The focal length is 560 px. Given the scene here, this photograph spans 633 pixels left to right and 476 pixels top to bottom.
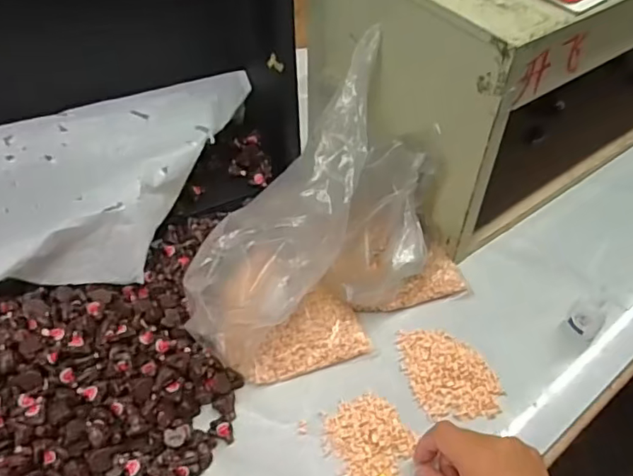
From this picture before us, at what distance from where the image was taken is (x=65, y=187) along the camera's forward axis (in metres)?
0.581

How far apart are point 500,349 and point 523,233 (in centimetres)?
15.0

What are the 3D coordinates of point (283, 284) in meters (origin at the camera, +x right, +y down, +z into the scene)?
(-0.028, 0.042, 0.508)

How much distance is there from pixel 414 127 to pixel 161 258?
314 mm

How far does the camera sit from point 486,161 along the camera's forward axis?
53.9 centimetres

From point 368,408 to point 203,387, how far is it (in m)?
0.155

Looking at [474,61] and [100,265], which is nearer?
[474,61]

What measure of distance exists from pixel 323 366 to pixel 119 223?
0.243m

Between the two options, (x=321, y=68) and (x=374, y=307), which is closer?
(x=374, y=307)

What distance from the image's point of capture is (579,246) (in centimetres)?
66.0

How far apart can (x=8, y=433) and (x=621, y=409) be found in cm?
125.6

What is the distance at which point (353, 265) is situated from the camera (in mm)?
566

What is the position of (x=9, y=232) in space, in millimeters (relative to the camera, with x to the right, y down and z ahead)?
(-288, -5, 550)

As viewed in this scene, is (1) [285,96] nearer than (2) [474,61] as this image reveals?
No

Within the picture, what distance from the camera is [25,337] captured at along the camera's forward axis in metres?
0.518

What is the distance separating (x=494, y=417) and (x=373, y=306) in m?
0.161

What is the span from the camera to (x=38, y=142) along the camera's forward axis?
1.995 feet

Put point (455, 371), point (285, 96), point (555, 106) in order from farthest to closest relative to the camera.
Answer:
1. point (555, 106)
2. point (285, 96)
3. point (455, 371)

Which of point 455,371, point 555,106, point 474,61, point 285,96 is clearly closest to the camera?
point 474,61

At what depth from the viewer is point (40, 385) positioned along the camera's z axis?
1.659ft

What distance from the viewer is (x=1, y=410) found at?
498 mm

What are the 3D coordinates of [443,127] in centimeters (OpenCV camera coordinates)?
(13.1, -11.2, 55.9)

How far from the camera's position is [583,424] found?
0.521 m
